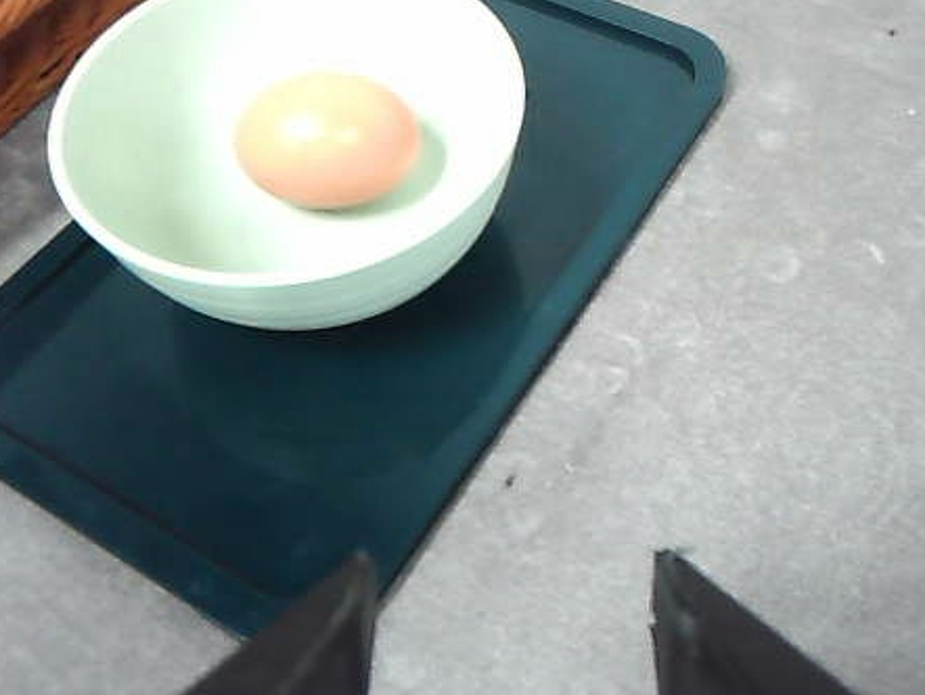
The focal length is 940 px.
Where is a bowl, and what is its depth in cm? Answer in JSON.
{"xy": [145, 170], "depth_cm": 28.4}
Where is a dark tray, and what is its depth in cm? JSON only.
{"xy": [229, 455], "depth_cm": 27.5}
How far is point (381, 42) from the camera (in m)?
0.309
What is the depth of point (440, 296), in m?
0.304
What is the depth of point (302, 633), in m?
0.101
